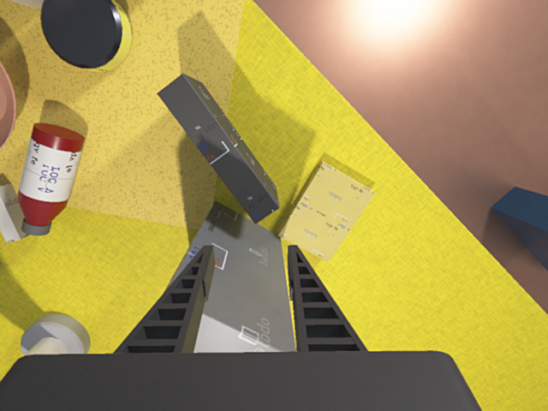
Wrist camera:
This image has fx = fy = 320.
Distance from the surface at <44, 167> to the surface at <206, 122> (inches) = 8
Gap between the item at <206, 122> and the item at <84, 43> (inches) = 3
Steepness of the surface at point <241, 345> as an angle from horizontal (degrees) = 0
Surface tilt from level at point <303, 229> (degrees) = 0
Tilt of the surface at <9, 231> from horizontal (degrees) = 0
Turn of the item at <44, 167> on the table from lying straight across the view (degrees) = 66
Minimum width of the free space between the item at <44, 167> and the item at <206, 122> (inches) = 5
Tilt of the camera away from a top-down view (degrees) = 16
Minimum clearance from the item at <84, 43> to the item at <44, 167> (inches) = 3
